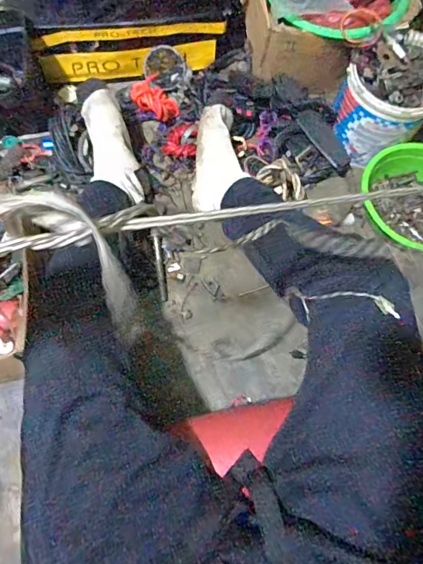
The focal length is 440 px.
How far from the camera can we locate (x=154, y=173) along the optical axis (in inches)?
35.08

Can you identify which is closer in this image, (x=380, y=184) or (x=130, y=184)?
(x=130, y=184)

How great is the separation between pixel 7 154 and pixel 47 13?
283 mm

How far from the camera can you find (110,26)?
0.854 metres

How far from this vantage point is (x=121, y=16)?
2.776ft

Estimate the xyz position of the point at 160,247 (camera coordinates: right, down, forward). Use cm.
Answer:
(-9.9, -6.9, 83.2)

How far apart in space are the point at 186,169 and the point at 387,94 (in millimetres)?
400

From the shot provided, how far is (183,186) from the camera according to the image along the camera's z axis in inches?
35.22

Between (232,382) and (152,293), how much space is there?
0.215 meters

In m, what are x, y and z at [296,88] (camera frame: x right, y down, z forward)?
(0.167, -0.385, 0.838)

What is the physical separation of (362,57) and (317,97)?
0.106m

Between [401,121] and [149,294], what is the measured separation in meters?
0.553

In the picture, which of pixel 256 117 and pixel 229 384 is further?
pixel 256 117

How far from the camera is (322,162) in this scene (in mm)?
896

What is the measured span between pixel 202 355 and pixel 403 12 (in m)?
0.743

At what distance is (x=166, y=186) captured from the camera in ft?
2.920

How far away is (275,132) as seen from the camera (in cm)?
89.4

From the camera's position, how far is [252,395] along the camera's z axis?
2.603ft

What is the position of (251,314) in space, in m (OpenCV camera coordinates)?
(0.074, 0.057, 0.826)

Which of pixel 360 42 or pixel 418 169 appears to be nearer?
pixel 360 42

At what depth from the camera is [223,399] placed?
2.577ft
